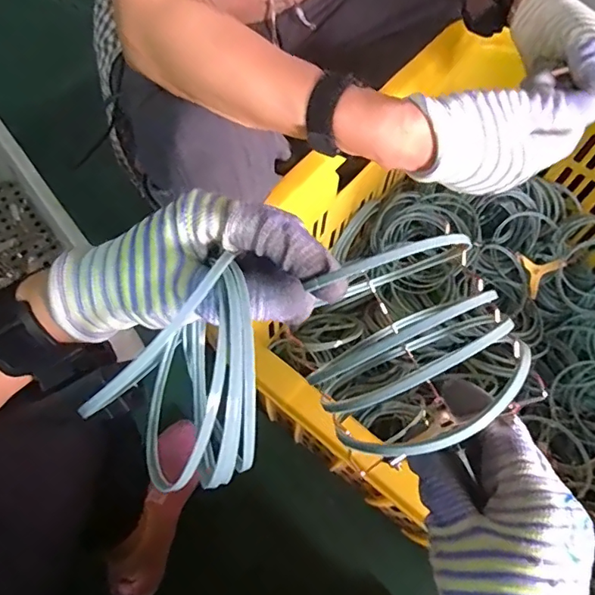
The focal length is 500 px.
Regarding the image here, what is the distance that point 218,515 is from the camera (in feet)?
2.356

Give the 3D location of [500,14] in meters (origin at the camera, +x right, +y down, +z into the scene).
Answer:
(0.225, -0.313, 0.551)

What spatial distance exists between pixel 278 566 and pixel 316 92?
625 millimetres

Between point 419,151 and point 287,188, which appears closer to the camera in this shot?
point 419,151

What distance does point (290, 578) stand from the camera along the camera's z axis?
0.699 m

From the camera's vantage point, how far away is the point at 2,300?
26.6cm

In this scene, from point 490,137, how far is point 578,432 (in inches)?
19.69

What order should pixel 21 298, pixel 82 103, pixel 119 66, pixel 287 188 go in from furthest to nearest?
1. pixel 82 103
2. pixel 119 66
3. pixel 287 188
4. pixel 21 298

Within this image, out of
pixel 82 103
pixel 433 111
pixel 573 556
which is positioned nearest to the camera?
pixel 573 556

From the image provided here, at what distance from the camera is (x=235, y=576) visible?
0.691 m

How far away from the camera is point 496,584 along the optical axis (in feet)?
0.725

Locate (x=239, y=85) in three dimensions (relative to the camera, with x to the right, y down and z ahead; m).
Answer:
(-0.045, -0.164, 0.384)

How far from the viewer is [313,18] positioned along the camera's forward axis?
2.224 ft

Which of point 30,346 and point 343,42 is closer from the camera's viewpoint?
point 30,346

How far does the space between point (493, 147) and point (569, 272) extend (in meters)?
0.523

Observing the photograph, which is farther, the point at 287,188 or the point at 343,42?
the point at 343,42

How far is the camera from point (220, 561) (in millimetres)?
695

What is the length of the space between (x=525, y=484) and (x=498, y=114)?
0.253 m

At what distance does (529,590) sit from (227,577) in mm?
572

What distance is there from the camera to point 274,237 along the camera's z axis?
22.7cm

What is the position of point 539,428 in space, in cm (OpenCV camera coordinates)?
(31.8, 17.2, 66.8)

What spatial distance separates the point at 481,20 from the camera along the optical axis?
1.813 feet

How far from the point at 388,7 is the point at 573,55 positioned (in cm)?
30.3
